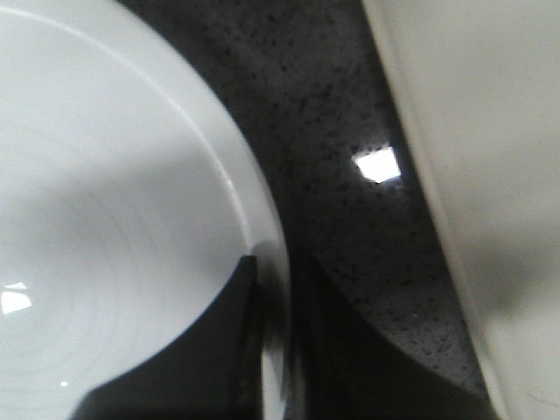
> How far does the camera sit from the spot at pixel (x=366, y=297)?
0.123 meters
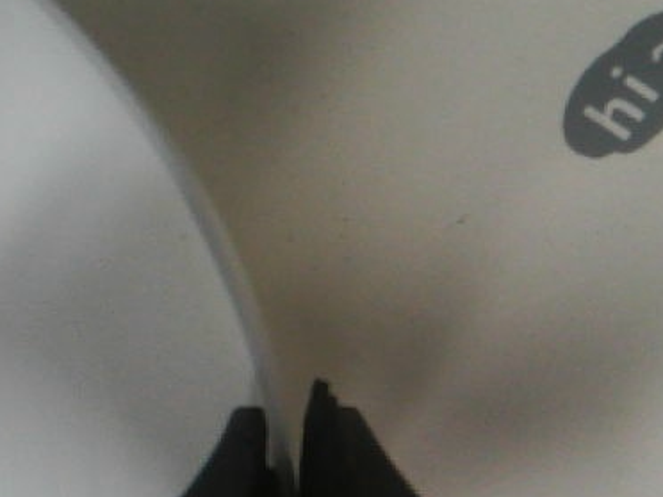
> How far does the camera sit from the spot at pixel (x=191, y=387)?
0.147 meters
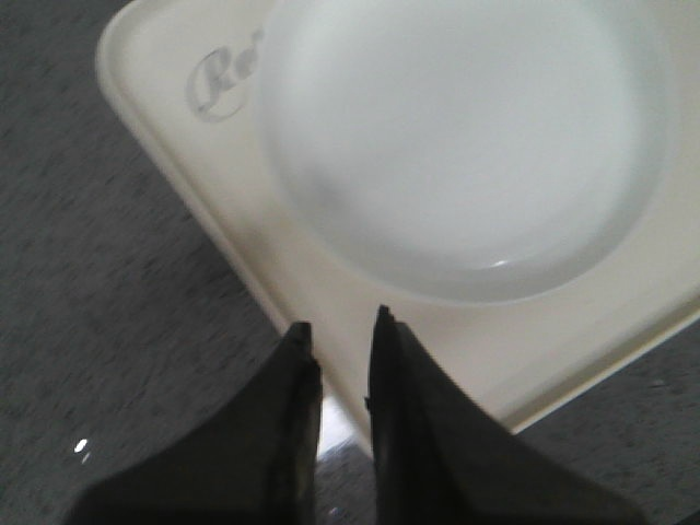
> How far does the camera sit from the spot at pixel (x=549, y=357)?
0.248 meters
